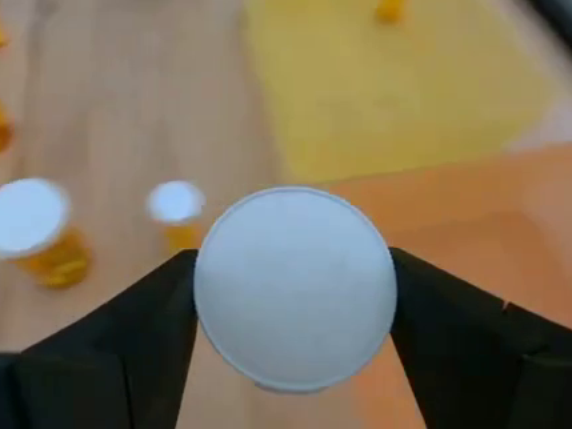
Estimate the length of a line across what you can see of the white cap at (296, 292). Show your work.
True size ≈ 4.5 cm
Edges: (296, 187), (296, 392)
Size in the image = 392 - 187 = 205 px
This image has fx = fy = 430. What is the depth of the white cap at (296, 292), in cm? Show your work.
Depth = focal length · true size / size in the image = 430 · 4.5 / 205 = 9.4 cm
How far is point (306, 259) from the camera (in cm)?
9.7
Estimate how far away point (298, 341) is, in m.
0.09
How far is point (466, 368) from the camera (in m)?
0.07
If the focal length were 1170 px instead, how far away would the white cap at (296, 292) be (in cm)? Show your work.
Depth = focal length · true size / size in the image = 1170 · 4.5 / 205 = 25.7 cm
